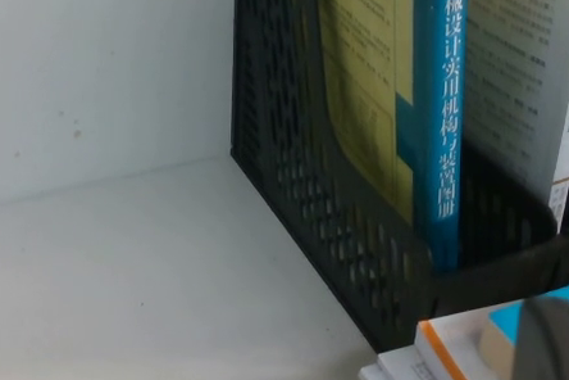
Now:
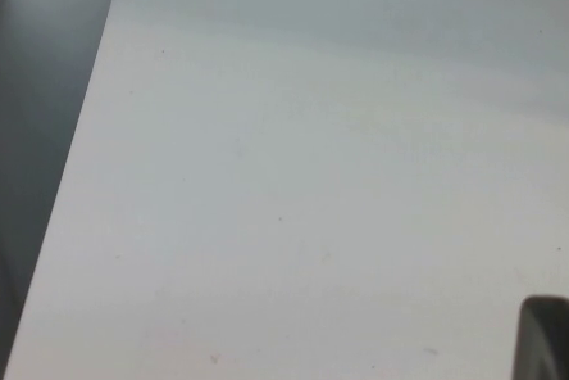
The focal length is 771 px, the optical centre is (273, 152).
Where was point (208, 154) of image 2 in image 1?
out of view
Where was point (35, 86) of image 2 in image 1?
out of view
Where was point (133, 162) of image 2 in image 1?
out of view
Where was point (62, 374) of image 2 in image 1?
out of view
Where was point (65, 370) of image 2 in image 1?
out of view
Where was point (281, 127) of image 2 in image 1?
out of view
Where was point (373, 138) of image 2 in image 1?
out of view
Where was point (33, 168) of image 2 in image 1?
out of view
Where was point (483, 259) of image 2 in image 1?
out of view
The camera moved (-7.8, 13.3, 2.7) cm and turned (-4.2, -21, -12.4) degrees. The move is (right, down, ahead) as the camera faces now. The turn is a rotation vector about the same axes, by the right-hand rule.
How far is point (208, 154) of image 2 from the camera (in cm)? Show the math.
Same point in image 1: out of view, so can't triangulate
Depth ≈ 38.0 cm
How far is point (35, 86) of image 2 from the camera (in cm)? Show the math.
Same point in image 1: out of view, so can't triangulate
Depth ≈ 64.4 cm
